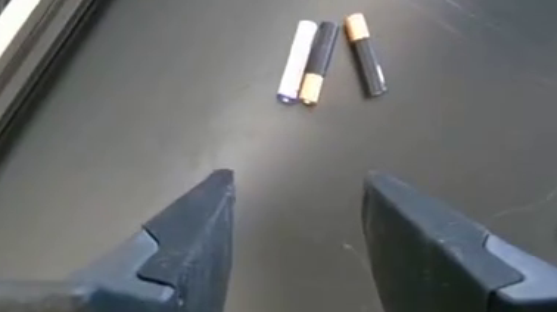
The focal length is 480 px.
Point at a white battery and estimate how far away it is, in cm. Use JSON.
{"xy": [302, 41], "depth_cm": 25.6}
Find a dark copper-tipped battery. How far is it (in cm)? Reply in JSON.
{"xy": [355, 22], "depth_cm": 25.1}
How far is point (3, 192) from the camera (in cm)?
25.3
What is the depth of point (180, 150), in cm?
25.3
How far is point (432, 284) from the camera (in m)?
0.07
